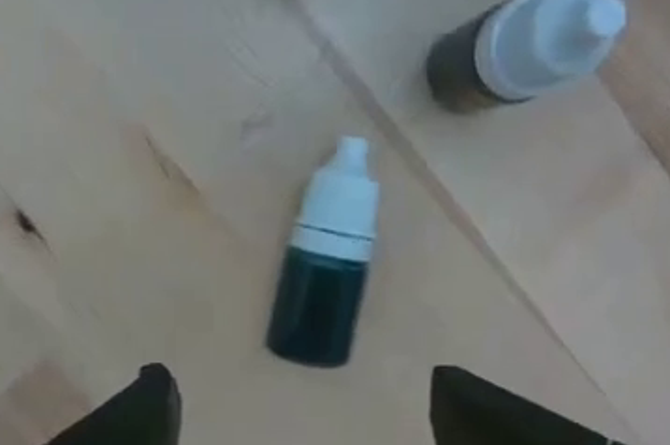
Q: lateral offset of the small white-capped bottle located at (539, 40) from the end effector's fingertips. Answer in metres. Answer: 0.036 to the right
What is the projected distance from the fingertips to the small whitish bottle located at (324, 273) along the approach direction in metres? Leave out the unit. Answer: 0.028
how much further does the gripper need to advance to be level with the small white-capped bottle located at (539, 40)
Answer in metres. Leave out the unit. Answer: 0.008
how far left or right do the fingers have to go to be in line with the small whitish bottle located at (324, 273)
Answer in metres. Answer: 0.006 to the right
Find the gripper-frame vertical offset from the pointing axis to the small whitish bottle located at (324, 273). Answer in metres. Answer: 0.012 up
